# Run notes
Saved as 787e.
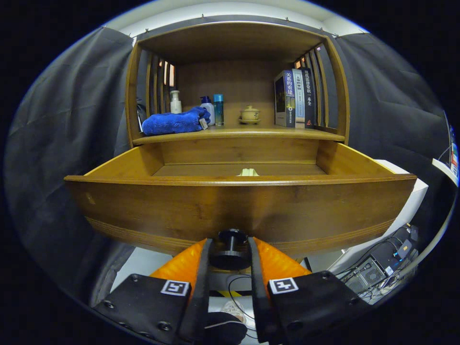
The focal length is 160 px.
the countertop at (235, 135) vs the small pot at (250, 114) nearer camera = the countertop
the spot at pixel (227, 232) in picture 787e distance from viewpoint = 14 centimetres
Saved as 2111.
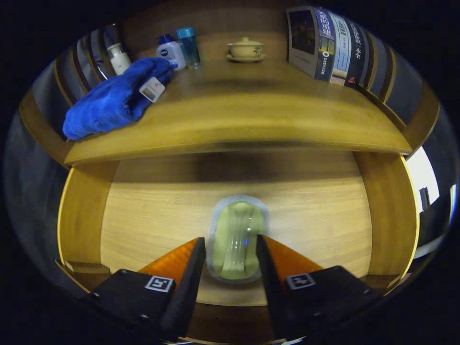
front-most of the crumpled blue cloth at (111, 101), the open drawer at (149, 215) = the crumpled blue cloth
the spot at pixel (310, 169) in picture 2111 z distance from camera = 24 centimetres
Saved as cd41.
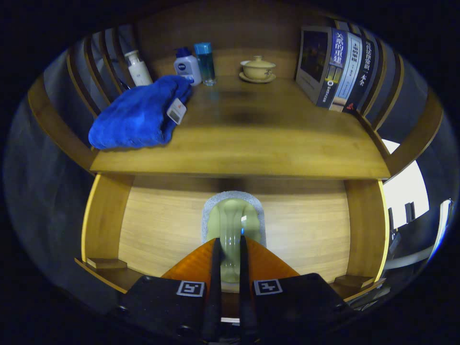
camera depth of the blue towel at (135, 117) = 19 centimetres
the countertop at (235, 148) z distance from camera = 21 centimetres
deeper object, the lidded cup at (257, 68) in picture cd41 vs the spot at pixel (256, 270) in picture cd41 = the lidded cup at (257, 68) in picture cd41
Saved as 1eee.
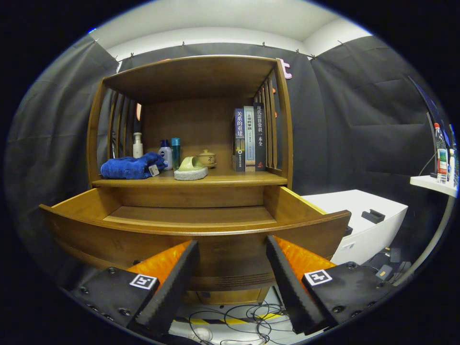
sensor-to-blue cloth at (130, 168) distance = 38 centimetres
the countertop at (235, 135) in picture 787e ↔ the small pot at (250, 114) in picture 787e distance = 29 centimetres
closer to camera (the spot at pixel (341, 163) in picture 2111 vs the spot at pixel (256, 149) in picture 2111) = the spot at pixel (256, 149) in picture 2111
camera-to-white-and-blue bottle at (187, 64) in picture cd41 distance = 28 centimetres
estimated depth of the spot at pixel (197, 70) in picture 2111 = 26 centimetres
